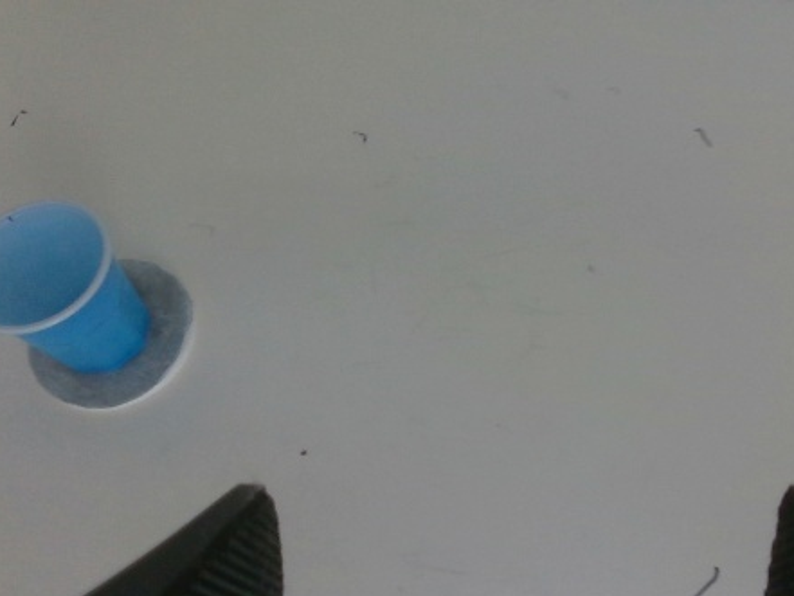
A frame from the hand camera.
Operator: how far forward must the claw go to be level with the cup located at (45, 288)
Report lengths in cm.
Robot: 28.1
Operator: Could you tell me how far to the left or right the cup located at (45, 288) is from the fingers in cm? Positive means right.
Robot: -22.3
